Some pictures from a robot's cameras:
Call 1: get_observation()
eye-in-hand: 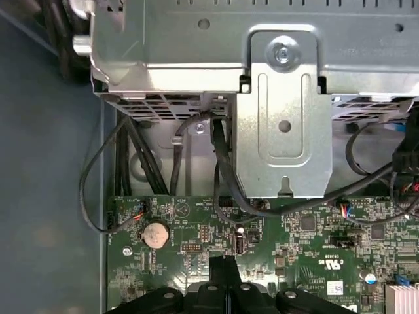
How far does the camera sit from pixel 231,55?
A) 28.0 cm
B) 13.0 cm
B
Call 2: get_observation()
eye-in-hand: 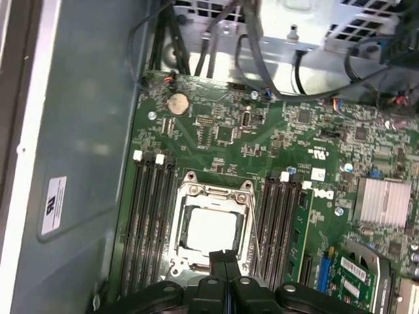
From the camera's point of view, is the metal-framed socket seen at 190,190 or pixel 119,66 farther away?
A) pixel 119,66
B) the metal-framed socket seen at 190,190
B
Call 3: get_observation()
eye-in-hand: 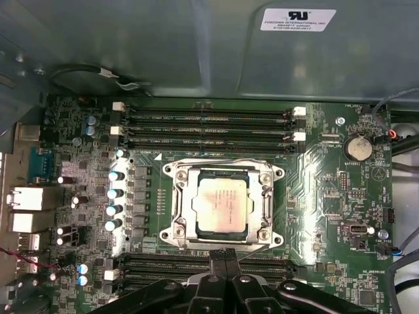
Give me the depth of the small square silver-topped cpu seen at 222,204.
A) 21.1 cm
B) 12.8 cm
A
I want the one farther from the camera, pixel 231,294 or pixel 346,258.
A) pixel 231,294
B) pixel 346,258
B
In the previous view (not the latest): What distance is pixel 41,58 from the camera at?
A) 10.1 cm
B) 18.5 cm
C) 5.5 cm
A
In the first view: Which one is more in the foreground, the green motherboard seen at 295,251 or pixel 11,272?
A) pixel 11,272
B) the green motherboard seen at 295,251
A
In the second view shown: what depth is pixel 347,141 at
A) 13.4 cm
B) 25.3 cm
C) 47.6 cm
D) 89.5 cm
B
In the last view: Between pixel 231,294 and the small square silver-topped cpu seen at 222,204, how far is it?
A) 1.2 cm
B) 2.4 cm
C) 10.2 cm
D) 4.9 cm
C
